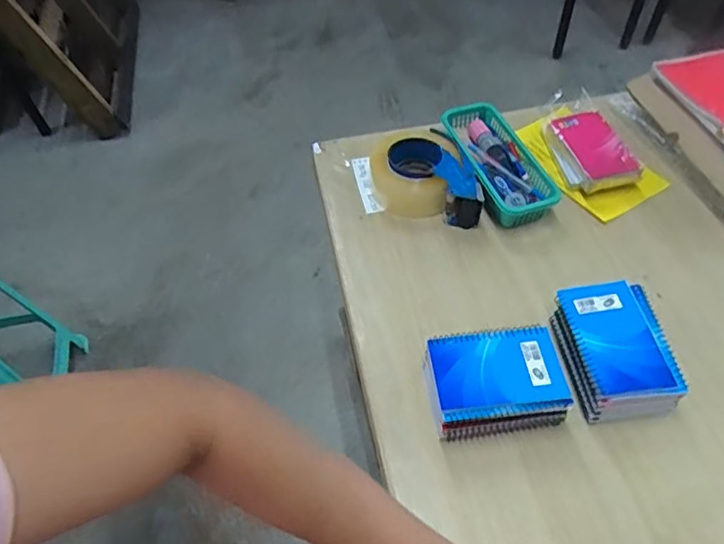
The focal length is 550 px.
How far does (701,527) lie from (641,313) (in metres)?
0.22

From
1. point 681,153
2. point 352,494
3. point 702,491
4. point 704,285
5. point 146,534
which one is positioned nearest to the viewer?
point 352,494

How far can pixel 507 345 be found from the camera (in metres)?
0.58

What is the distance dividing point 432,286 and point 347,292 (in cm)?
10.9

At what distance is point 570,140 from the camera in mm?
821

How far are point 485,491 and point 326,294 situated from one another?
4.459ft

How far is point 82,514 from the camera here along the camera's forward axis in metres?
0.27

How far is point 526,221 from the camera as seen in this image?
0.77 metres

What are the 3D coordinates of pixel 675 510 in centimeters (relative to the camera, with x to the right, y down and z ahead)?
(30.5, 23.2, 53.1)

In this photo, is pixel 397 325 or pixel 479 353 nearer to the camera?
pixel 479 353

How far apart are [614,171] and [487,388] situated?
16.16 inches

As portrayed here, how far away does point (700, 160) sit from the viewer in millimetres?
788

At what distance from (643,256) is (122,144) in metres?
2.52

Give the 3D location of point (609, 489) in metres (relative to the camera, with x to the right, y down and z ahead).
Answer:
(0.244, 0.213, 0.538)

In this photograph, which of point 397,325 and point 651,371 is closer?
point 651,371

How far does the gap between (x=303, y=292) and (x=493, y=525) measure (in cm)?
145.2

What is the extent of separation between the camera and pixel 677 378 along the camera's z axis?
0.56m

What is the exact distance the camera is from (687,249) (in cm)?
73.0

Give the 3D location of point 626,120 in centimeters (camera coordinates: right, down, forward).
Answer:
(43.6, -25.0, 89.4)

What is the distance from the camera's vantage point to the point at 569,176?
2.681 feet

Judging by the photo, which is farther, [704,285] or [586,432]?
[704,285]

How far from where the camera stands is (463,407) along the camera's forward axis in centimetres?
53.9

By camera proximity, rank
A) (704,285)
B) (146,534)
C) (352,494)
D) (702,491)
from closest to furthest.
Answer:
(352,494) < (702,491) < (704,285) < (146,534)
